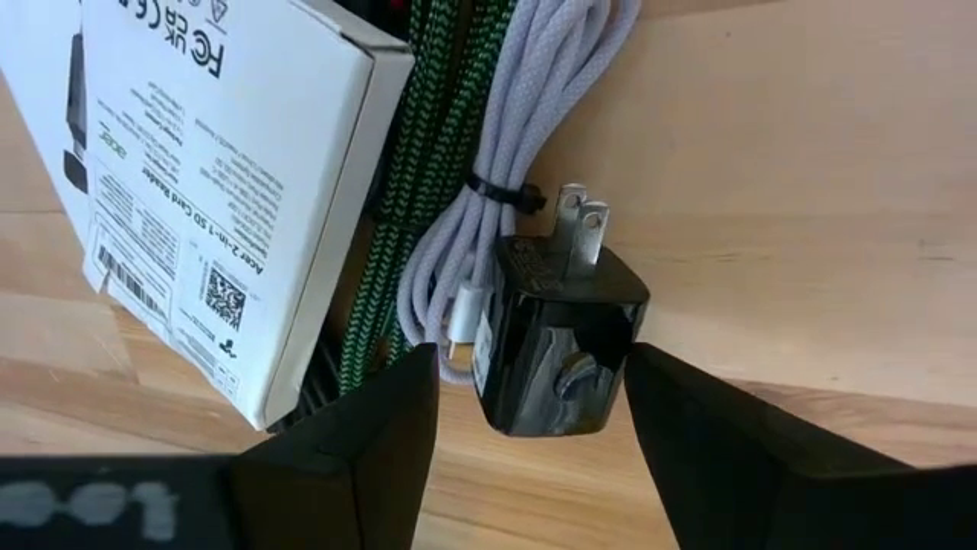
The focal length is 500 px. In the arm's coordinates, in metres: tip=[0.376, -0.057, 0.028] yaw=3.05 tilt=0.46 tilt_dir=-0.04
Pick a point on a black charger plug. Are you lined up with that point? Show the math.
Black charger plug: pixel (565, 307)
Going straight down, the gripper lands at: (537, 366)
Offset right in the image ≈ 0.007 m
Offset up in the image ≈ 0.017 m
Image right, in the arm's axes = (cos(yaw), sin(yaw)) = (cos(3.05), sin(3.05)) = (-0.996, 0.091)
Image up, in the arm's axes = (-sin(yaw), cos(yaw)) = (-0.091, -0.996)
Move = offset right × image right + offset up × image up = 0.007 × (-0.996, 0.091) + 0.017 × (-0.091, -0.996) = (-0.009, -0.016) m
Goal = tip + move = (0.376, -0.057) + (-0.009, -0.016) = (0.367, -0.073) m
Length of the move = √((-0.009)² + (-0.016)²) = 0.018 m
Lined up (within 0.02 m)? 0.018 < 0.02, so yes
